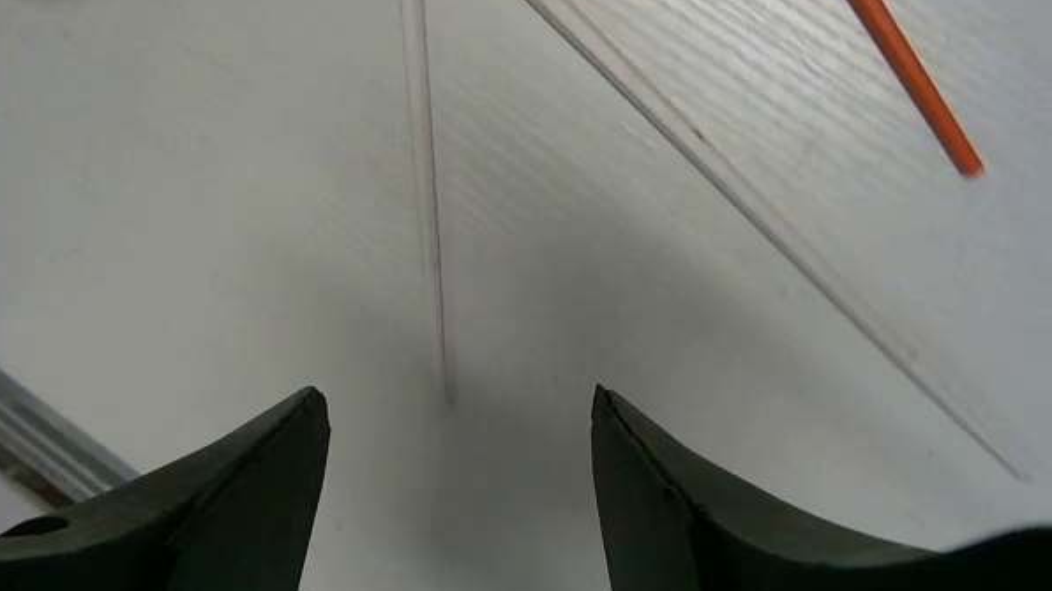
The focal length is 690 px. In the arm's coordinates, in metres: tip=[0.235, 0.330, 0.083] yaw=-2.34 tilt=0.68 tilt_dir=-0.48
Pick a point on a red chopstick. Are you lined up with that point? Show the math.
Red chopstick: at (885, 44)
Going straight down, the gripper lands at: (520, 328)
Offset right in the image ≈ 0.095 m
Offset up in the image ≈ 0.082 m
Image right, in the arm's axes = (cos(yaw), sin(yaw)) = (cos(-2.34), sin(-2.34)) = (-0.696, -0.718)
Image up, in the arm's axes = (-sin(yaw), cos(yaw)) = (0.718, -0.696)
Move = offset right · image right + offset up · image up = 0.095 · (-0.696, -0.718) + 0.082 · (0.718, -0.696) = (-0.007, -0.125) m
Target = tip + move = (0.235, 0.330) + (-0.007, -0.125) = (0.228, 0.205) m
Distance to move = √((-0.007)² + (-0.125)²) = 0.125 m
Lined up (within 0.02 m)? 0.125 ≥ 0.02, so no
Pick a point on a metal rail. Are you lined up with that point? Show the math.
Metal rail: at (29, 434)
Going straight down, the gripper lands at: (520, 328)
Offset right in the image ≈ -0.203 m
Offset up in the image ≈ -0.059 m
Image right, in the arm's axes = (cos(yaw), sin(yaw)) = (cos(-2.34), sin(-2.34)) = (-0.696, -0.718)
Image up, in the arm's axes = (-sin(yaw), cos(yaw)) = (0.718, -0.696)
Move = offset right · image right + offset up · image up = -0.203 · (-0.696, -0.718) + (-0.059) · (0.718, -0.696) = (0.099, 0.187) m
Target = tip + move = (0.235, 0.330) + (0.099, 0.187) = (0.334, 0.517) m
Distance to move = √(0.099² + 0.187²) = 0.212 m
Lined up (within 0.02 m)? 0.212 ≥ 0.02, so no
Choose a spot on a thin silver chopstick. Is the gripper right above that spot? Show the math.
Thin silver chopstick: at (429, 161)
Going straight down, the gripper lands at: (520, 328)
Offset right in the image ≈ -0.028 m
Offset up in the image ≈ 0.051 m
Image right, in the arm's axes = (cos(yaw), sin(yaw)) = (cos(-2.34), sin(-2.34)) = (-0.696, -0.718)
Image up, in the arm's axes = (-sin(yaw), cos(yaw)) = (0.718, -0.696)
Move = offset right · image right + offset up · image up = -0.028 · (-0.696, -0.718) + 0.051 · (0.718, -0.696) = (0.056, -0.015) m
Target = tip + move = (0.235, 0.330) + (0.056, -0.015) = (0.291, 0.315) m
Distance to move = √(0.056² + (-0.015)²) = 0.058 m
Lined up (within 0.02 m)? 0.058 ≥ 0.02, so no
